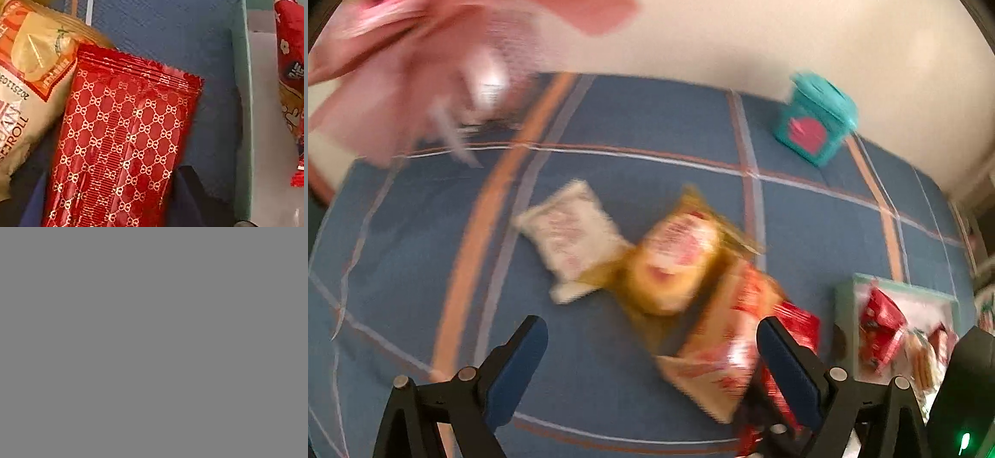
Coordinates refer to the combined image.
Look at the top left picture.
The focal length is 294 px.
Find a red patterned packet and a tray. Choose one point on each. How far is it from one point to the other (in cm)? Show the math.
Red patterned packet: pixel (109, 180), depth ≈ 11.1 cm
Tray: pixel (241, 65), depth ≈ 11.7 cm
Gap across the image ≈ 7.3 cm
Depth gap = 11.7 - 11.1 = 0.6 cm
Distance = sqrt(gap across the image^2 + depth gap^2) = sqrt(7.3^2 + 0.6^2) = 7.3 cm
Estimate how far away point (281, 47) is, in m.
0.104
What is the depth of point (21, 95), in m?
0.111
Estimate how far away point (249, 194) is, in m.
0.093
